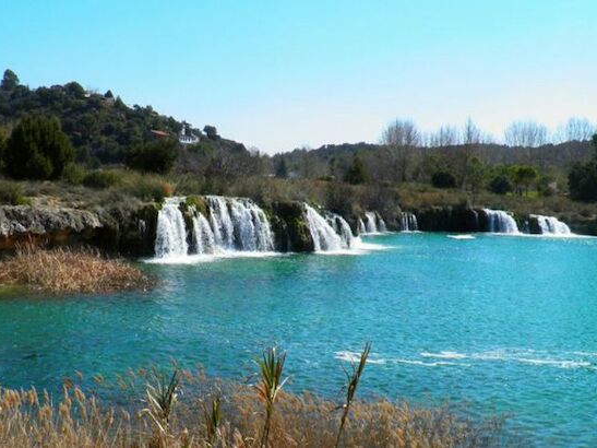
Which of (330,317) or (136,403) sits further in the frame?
(330,317)

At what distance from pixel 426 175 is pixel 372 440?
6438cm

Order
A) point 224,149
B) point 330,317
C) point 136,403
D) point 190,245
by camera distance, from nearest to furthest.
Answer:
point 136,403 → point 330,317 → point 190,245 → point 224,149

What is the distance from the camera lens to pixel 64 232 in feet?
72.9

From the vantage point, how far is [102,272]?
18.6 meters

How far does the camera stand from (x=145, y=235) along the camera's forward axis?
84.5ft

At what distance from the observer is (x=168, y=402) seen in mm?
4203

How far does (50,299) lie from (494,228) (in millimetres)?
36007

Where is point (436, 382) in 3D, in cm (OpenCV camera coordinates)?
(196, 227, 1058)

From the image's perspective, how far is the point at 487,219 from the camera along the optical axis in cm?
4764

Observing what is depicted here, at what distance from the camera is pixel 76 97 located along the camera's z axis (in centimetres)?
7608

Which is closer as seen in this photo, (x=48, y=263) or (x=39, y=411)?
(x=39, y=411)

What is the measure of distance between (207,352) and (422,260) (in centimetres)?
1709

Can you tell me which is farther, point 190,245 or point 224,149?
point 224,149

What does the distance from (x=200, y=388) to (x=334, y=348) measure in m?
4.03

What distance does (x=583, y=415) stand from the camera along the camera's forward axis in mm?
9493

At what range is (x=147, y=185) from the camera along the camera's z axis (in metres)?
27.6

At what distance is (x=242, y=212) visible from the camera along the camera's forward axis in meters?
29.1

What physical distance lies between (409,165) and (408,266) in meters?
49.9

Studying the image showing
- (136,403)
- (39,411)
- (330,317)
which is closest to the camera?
(39,411)

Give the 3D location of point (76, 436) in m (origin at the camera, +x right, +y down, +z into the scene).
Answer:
(-1.80, 1.73, 5.86)

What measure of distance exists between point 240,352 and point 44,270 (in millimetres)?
8249

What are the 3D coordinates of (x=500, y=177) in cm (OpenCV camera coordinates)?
(1759, -405, 6497)
